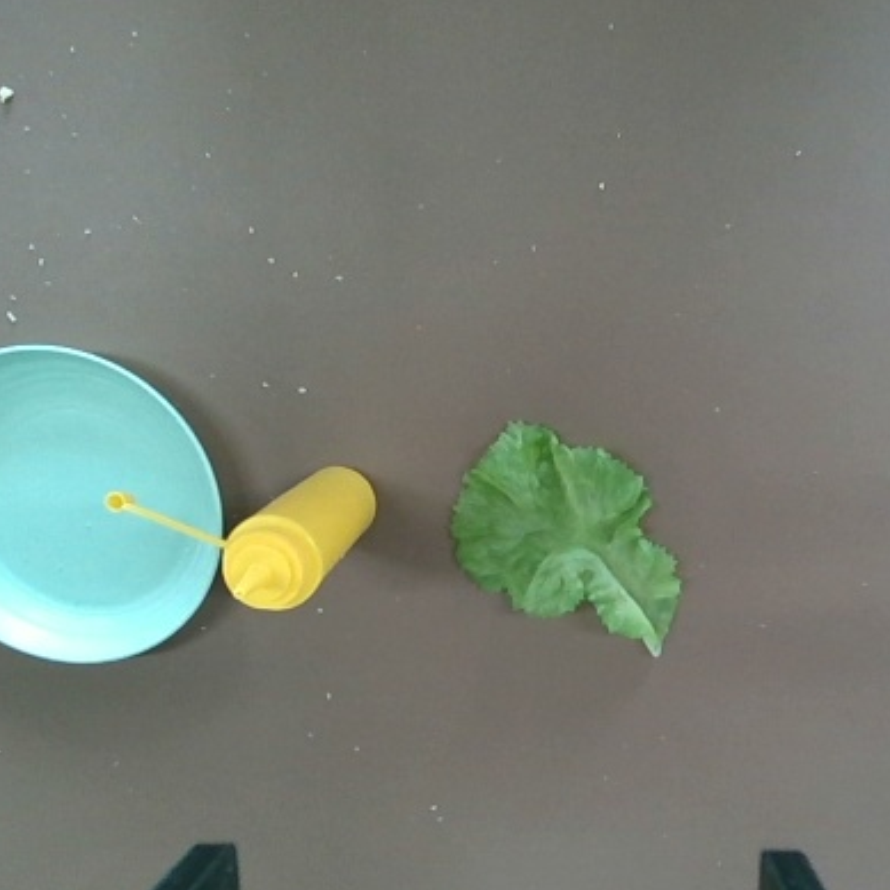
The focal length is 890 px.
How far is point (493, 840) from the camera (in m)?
0.623
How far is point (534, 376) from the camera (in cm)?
53.8
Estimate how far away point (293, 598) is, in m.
0.420
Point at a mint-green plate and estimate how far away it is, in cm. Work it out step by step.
Location: (19, 442)
Endpoints: (59, 346), (59, 660)
Size in pixels = 660 − 346 = 314 px
True size ≈ 19.9 cm
Depth = focal length × true size ÷ size in pixels = 890 × 19.9 ÷ 314 = 56.4 cm
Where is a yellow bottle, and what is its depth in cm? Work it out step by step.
Location: (282, 550)
Endpoints: (267, 505), (331, 569)
Size in pixels = √((331 − 267)² + (569 − 505)²) = 91 px
True size ≈ 4.3 cm
Depth = focal length × true size ÷ size in pixels = 890 × 4.3 ÷ 91 = 42.1 cm
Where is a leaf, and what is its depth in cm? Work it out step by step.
Location: (547, 511)
Endpoints: (461, 495), (676, 567)
Size in pixels = √((676 − 461)² + (567 − 495)²) = 227 px
True size ≈ 14.3 cm
Depth = focal length × true size ÷ size in pixels = 890 × 14.3 ÷ 227 = 56.1 cm
